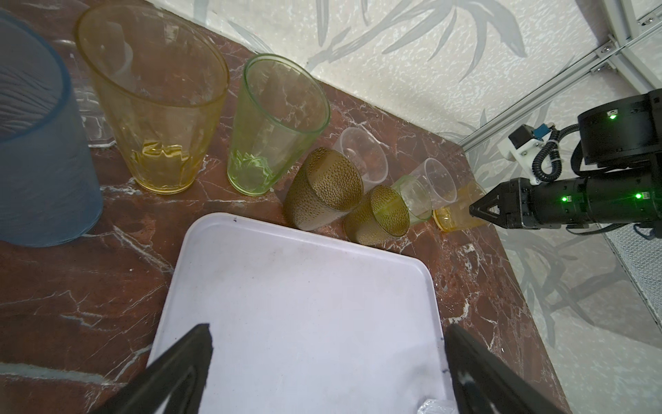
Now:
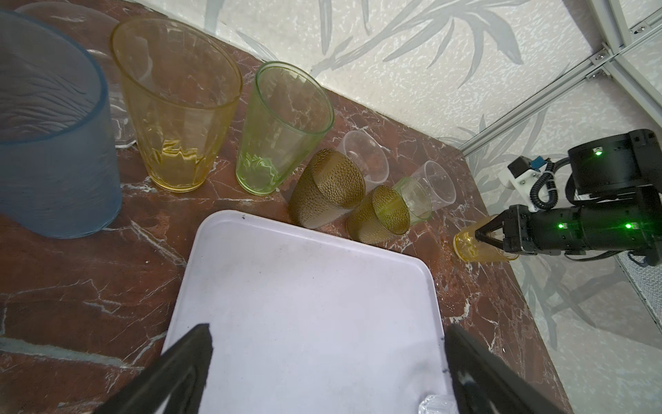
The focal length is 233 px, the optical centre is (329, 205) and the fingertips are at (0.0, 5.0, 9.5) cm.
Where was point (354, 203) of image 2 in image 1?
[351, 205]
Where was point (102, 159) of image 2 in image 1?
[72, 164]
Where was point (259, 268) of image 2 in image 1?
[252, 273]
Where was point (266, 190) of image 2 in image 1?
[260, 191]
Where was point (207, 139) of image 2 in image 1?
[192, 138]
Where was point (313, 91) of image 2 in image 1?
[308, 85]
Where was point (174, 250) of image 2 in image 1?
[160, 256]
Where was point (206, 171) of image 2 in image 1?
[194, 171]
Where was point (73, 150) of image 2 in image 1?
[40, 151]
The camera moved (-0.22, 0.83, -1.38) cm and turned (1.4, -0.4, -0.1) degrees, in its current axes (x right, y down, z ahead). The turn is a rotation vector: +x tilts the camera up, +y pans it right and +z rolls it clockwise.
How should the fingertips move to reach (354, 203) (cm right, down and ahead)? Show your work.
In image 1: (351, 205)
Lens distortion: small
With the camera's turn undone = (351, 205) rotated by (-1.4, 0.4, 0.1) degrees = (353, 211)
Shift in y = 211 - 203 = 8 px, too small to triangulate
Depth ≈ 28.4 cm
Right of the camera = (x - centre x) * depth / focal length = (354 - 329) * 28.4 / 233 = 3.0 cm
Down from the camera = (y - centre y) * depth / focal length = (203 - 205) * 28.4 / 233 = -0.2 cm
From the fingertips = (right, down, depth) - fingertips = (3.0, -0.2, 28.4) - (0.0, 5.0, 9.5) = (3.0, -5.2, 18.9) cm
Would the fingertips close on that exact spot? no
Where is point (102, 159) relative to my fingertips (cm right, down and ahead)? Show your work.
In image 1: (72, 164)
Lens distortion: small
With the camera's turn undone = (72, 164) rotated by (-1.4, 0.4, 0.1) degrees = (77, 170)
Shift in x = 77 - 102 = -25 px
Pixels from centre = 77 - 329 = -252 px
Depth = (focal length * move right - pixels from centre * move ahead) / shift = (233 * (-0.22) - (-252) * (-1.38)) / (-25) = (-51.26 - 347.76) / (-25) = -399.02 / (-25) = 16.0 cm
Right of the camera ≈ -15.6 cm
Down from the camera ≈ -3.0 cm
From the fingertips = (right, down, depth) - fingertips = (-15.6, -3.0, 16.0) - (0.0, 5.0, 9.5) = (-15.6, -8.0, 6.5) cm
Would the fingertips close on that exact spot? no
